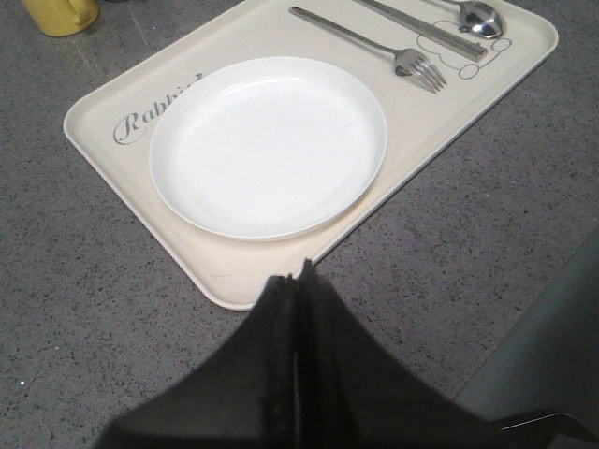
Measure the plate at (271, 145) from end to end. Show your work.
Actual size ≈ 18.1 cm
Opposite edges: (150, 148), (385, 148)
Size in the image = 385 - 150 = 235 px
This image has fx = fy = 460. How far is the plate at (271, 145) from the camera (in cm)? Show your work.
Depth = focal length · actual size / size in the image = 460 · 18.1 / 235 = 35.4 cm
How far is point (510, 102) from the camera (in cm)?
37.6
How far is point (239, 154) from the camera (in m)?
0.370
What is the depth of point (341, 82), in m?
0.389
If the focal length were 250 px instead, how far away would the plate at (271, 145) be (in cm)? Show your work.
Depth = focal length · actual size / size in the image = 250 · 18.1 / 235 = 19.3 cm
